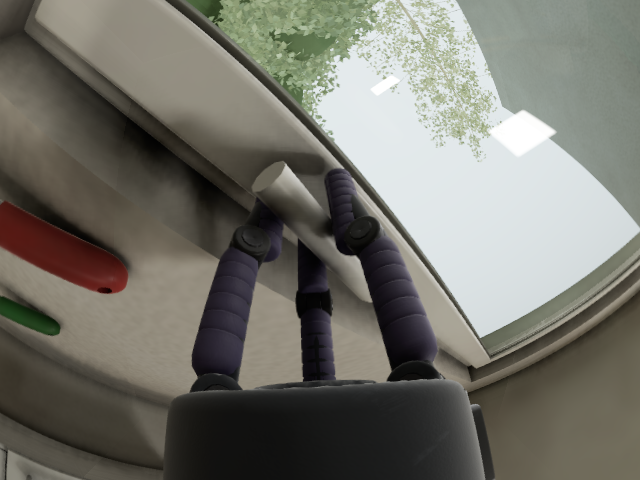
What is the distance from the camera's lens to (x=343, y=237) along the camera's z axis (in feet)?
0.309

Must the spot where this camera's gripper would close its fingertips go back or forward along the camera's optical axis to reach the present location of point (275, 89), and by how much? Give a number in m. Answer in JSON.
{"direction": "back", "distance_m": 0.021}

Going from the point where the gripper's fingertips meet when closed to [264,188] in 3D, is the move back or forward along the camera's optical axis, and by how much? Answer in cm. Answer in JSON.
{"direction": "back", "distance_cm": 4.2}

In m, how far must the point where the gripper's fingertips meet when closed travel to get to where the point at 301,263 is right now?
0.027

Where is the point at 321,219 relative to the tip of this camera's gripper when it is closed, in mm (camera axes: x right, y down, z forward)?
(7, 7, -26)

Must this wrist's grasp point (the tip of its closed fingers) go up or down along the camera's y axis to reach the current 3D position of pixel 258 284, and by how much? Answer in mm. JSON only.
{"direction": "down", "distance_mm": 42}

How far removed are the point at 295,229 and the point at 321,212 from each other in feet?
0.041

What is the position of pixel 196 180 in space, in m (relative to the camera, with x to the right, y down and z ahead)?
(-0.079, -0.038, 0.152)

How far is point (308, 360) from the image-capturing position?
100mm

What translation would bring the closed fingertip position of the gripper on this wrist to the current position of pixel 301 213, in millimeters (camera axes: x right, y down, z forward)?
(-1, 5, -32)

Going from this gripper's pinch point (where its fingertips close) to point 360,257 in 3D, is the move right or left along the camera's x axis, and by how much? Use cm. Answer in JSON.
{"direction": "right", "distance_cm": 2.0}

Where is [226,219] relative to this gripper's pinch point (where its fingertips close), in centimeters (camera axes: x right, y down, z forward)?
(-5.3, 0.2, 3.0)

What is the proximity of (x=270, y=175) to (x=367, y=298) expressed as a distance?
88mm

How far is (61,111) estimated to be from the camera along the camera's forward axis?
78 millimetres

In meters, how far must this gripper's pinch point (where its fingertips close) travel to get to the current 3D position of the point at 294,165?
0.026

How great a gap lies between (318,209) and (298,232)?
0.040 ft

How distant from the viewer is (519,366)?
0.617 m

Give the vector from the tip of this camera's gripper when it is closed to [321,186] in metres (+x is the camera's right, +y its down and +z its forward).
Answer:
(0.007, -0.015, 0.016)

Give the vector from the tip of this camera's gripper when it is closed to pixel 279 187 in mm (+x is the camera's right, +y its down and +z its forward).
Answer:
(-8, -3, -41)

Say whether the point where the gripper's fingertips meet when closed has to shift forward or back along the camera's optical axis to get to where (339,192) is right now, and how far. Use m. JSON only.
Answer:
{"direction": "back", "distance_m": 0.018}
